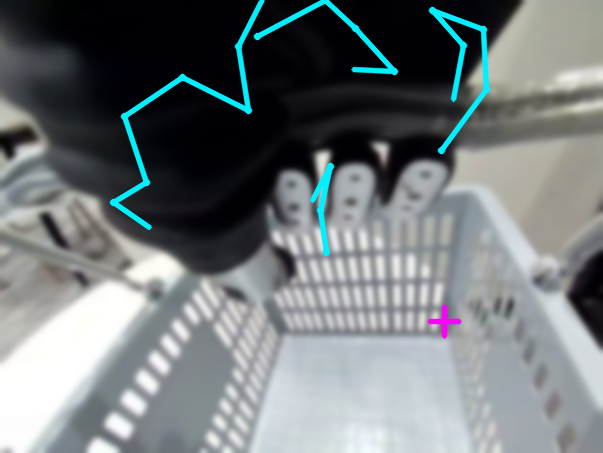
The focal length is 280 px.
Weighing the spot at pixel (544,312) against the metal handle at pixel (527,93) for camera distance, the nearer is the metal handle at pixel (527,93).
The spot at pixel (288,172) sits 77 millimeters from the camera.
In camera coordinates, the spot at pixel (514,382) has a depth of 150 millimeters.
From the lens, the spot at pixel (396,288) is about 315 millimeters away.
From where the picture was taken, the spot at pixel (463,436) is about 257 millimeters away.
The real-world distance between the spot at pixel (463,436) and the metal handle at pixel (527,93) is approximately 307 millimeters.
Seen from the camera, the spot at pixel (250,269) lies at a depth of 89 millimeters.
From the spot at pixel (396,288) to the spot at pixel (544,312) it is 199 millimeters.
